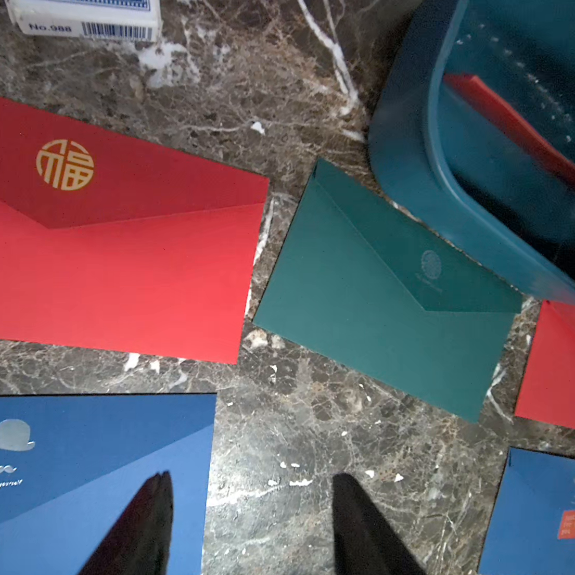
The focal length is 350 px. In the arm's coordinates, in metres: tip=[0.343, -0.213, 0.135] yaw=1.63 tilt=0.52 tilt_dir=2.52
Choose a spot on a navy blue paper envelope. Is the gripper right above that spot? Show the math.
Navy blue paper envelope: at (560, 522)
Spot straight below the gripper: (174, 367)
Error right in the image ≈ 0.366 m
Error up in the image ≈ -0.179 m
Image right, in the arm's axes = (cos(yaw), sin(yaw)) = (cos(1.63), sin(1.63)) = (-0.059, 0.998)
Image up, in the arm's axes = (-sin(yaw), cos(yaw)) = (-0.998, -0.059)
Move = error right × image right + error up × image up = 0.366 × (-0.059, 0.998) + (-0.179) × (-0.998, -0.059) = (0.157, 0.376) m
New position = tip + move = (0.343, -0.213) + (0.157, 0.376) = (0.500, 0.163) m
Distance to move = √(0.157² + 0.376²) = 0.407 m
Lined up (within 0.02 m)? 0.407 ≥ 0.02, so no
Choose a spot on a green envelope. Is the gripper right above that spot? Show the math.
Green envelope: at (386, 301)
Spot straight below the gripper: (174, 367)
Error right in the image ≈ 0.152 m
Error up in the image ≈ 0.031 m
Image right, in the arm's axes = (cos(yaw), sin(yaw)) = (cos(1.63), sin(1.63)) = (-0.059, 0.998)
Image up, in the arm's axes = (-sin(yaw), cos(yaw)) = (-0.998, -0.059)
Move = error right × image right + error up × image up = 0.152 × (-0.059, 0.998) + 0.031 × (-0.998, -0.059) = (-0.040, 0.150) m
New position = tip + move = (0.343, -0.213) + (-0.040, 0.150) = (0.303, -0.063) m
Distance to move = √((-0.040)² + 0.150²) = 0.155 m
Lined up (within 0.02 m)? 0.155 ≥ 0.02, so no
